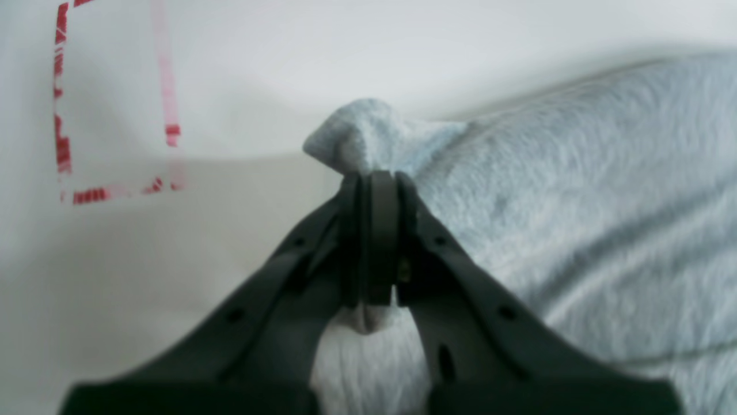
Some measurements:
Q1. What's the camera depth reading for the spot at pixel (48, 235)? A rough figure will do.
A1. Around 23 cm.

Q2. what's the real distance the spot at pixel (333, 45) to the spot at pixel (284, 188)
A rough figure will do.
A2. Around 11 cm.

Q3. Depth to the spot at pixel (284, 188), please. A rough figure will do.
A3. Around 22 cm.

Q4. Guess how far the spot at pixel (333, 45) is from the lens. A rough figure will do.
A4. Around 23 cm.

